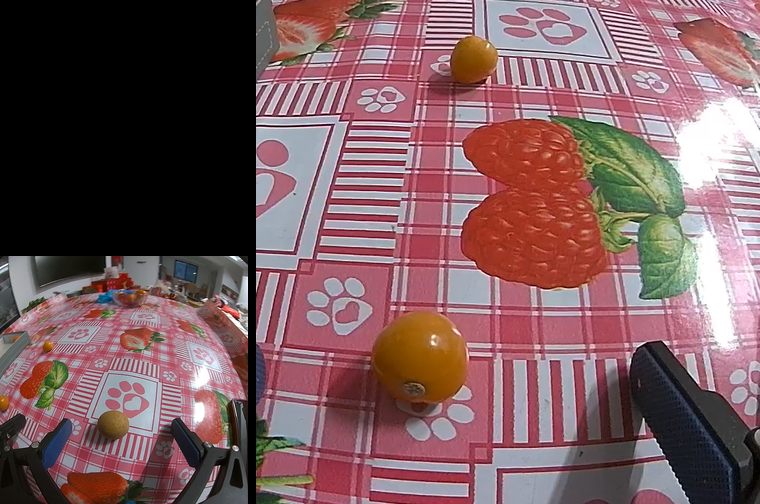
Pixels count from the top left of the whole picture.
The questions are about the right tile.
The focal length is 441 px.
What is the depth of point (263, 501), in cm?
8.9
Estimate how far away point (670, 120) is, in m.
0.179
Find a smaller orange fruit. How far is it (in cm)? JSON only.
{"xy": [472, 59], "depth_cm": 17.9}
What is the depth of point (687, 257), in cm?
13.5
